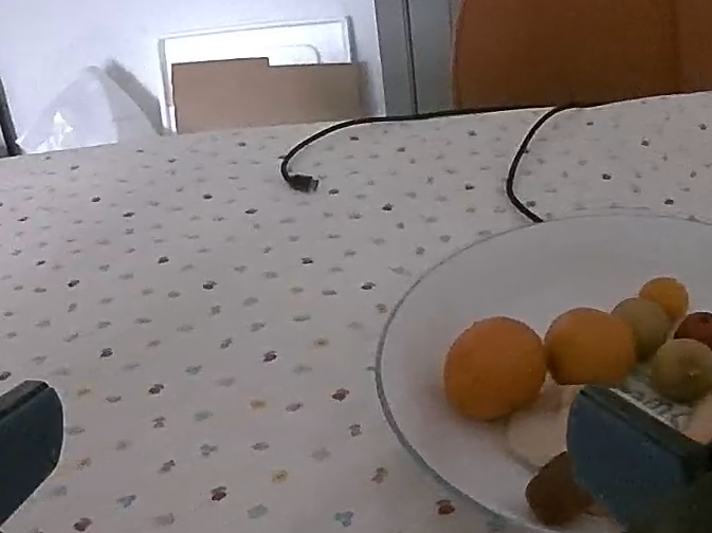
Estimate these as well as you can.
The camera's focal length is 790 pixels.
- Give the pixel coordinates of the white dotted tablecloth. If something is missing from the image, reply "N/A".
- (181, 305)
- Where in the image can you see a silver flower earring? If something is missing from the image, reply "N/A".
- N/A
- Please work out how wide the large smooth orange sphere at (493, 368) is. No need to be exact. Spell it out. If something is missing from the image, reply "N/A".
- Four centimetres
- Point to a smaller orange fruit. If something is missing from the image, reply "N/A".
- (588, 345)
